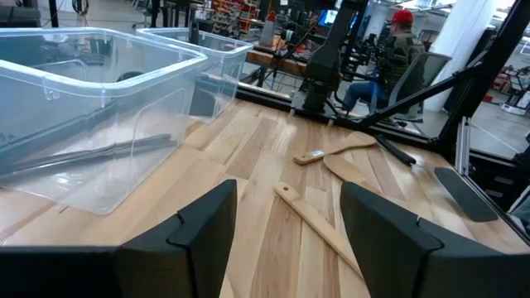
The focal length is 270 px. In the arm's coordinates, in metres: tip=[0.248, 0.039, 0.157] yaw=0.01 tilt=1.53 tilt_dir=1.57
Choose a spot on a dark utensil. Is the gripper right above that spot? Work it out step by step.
Dark utensil: at (91, 153)
Going straight down, the gripper lands: below the picture
Offset right in the picture ≈ -0.171 m
Offset up in the picture ≈ 0.148 m
Picture right, in the arm's axes = (cos(yaw), sin(yaw)) = (cos(0.01), sin(0.01)) = (1.000, 0.010)
Picture up, in the arm's axes = (-sin(yaw), cos(yaw)) = (-0.010, 1.000)
Move = offset right × picture right + offset up × picture up = -0.171 × (1.000, 0.010) + 0.148 × (-0.010, 1.000) = (-0.172, 0.146) m
Goal = tip + move = (0.248, 0.039) + (-0.172, 0.146) = (0.076, 0.185) m
Length of the move = √((-0.172)² + 0.146²) = 0.226 m
Lined up (within 0.02 m)? 0.226 ≥ 0.02, so no
